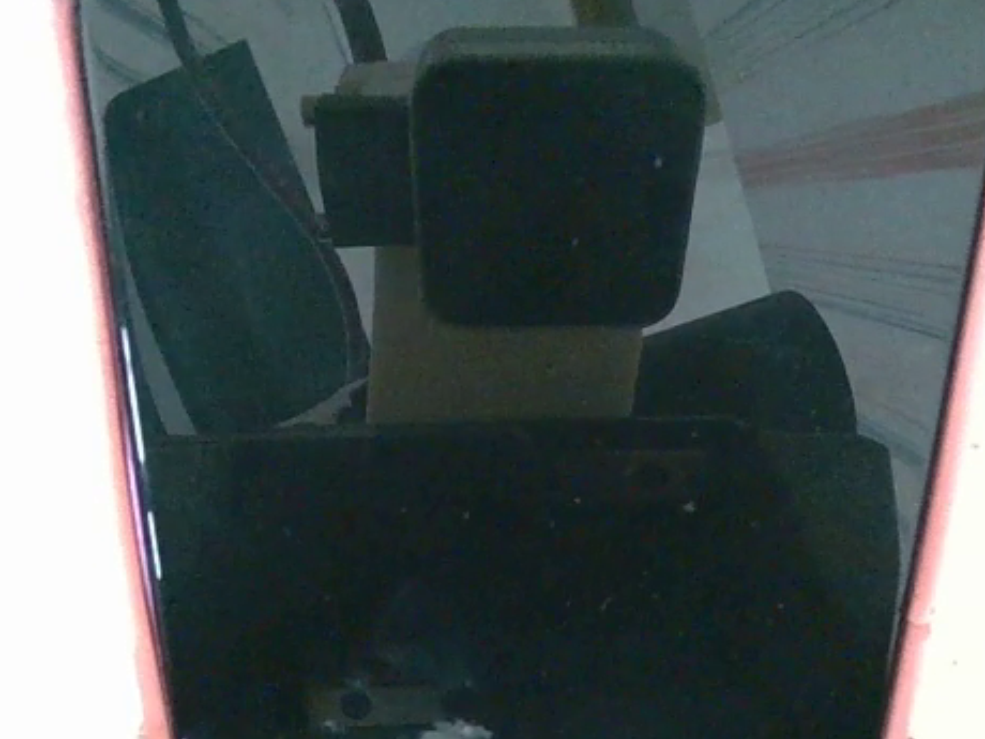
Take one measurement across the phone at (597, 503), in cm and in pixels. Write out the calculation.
Actual size: about 7.8 cm
Edges: (144, 503), (921, 503)
Apparent size = 921 - 144 = 777 px
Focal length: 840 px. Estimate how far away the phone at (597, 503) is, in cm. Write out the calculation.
Distance from the camera = focal length * actual size / apparent size = 840 * 7.8 / 777 = 8.4 cm
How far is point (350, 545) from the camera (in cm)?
8.5
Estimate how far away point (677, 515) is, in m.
0.086
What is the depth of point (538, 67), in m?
0.073
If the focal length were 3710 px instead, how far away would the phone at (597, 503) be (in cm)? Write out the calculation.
Distance from the camera = focal length * actual size / apparent size = 3710 * 7.8 / 777 = 37.2 cm
